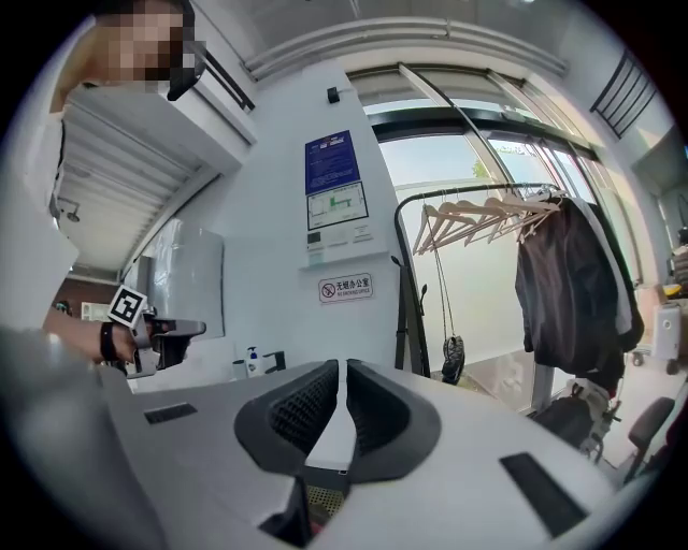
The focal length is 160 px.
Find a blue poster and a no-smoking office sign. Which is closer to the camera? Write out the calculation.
Blue poster: pixel (330, 157), depth ≈ 82.4 cm
No-smoking office sign: pixel (349, 287), depth ≈ 72.7 cm
Compare the depths: 72.7 < 82.4
Closer: no-smoking office sign
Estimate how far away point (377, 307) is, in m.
0.683
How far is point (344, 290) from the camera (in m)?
0.731
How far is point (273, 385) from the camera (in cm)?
6.9
